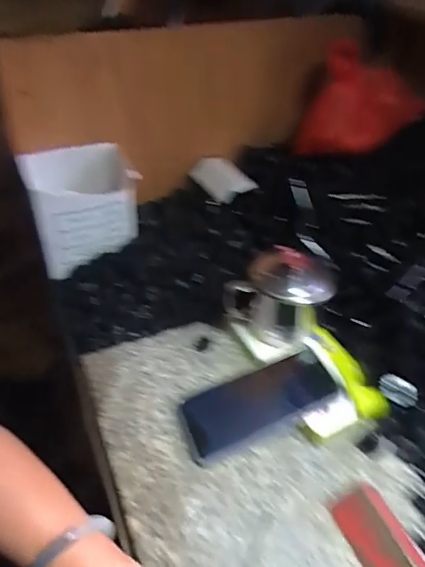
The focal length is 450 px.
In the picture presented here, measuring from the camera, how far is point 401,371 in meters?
0.473

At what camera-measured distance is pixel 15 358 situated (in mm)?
1301

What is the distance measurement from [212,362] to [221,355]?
0.016 meters

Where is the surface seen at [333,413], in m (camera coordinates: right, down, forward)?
(0.118, 0.127, 0.441)

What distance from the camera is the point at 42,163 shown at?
21.06 inches

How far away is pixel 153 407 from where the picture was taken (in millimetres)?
467

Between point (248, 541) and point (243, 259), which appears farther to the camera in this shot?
point (243, 259)

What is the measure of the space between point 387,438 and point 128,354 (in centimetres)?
28.8

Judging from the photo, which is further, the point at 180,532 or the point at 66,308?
the point at 66,308

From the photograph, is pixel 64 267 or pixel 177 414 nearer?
pixel 177 414

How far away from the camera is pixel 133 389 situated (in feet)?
1.586

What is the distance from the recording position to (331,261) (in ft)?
1.887

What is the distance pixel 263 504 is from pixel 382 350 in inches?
8.29

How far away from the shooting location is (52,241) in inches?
22.56

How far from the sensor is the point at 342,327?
54.1cm

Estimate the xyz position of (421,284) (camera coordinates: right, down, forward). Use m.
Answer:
(0.234, 0.001, 0.508)

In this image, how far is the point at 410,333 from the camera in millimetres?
495

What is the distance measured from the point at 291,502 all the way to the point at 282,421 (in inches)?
2.76

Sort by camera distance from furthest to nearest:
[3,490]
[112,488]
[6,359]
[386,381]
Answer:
1. [6,359]
2. [386,381]
3. [112,488]
4. [3,490]

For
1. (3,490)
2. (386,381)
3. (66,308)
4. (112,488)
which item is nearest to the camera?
(3,490)

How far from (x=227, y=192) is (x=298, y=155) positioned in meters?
0.130

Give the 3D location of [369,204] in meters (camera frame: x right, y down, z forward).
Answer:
(0.214, -0.107, 0.616)

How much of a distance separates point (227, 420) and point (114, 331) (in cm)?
18.0
